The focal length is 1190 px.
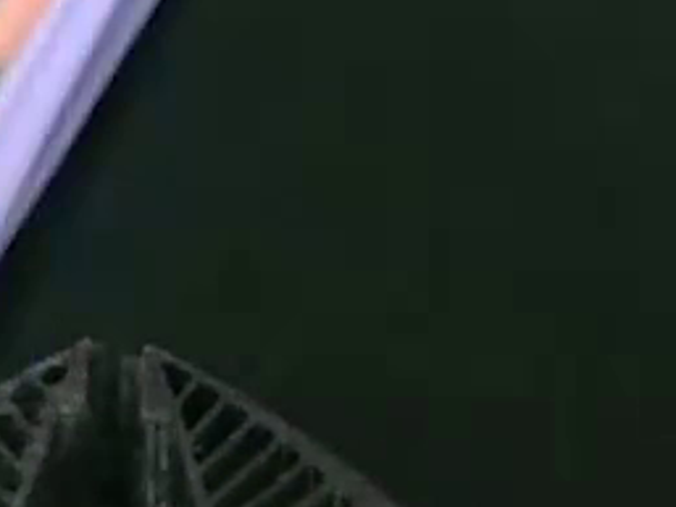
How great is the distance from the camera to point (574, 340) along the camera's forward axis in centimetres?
24.9

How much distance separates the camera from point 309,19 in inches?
10.11

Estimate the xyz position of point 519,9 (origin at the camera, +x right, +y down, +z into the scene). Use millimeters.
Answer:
(41, -55, 273)

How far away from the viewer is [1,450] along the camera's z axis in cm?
11.2

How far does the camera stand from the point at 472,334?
0.796ft

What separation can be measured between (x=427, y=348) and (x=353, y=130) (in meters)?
0.048

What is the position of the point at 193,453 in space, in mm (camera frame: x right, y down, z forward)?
(-14, 20, 117)

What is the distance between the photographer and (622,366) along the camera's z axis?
0.819 ft

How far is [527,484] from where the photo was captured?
23.4cm

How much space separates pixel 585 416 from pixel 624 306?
0.027m

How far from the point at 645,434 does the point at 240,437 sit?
14.6 centimetres

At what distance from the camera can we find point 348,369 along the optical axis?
23.2 cm

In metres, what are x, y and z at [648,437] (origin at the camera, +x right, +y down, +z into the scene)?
(0.060, 0.036, 0.245)

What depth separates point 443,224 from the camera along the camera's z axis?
250 mm

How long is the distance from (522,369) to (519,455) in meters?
0.017

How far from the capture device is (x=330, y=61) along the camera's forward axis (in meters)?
0.255

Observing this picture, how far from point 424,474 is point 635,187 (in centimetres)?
8.3
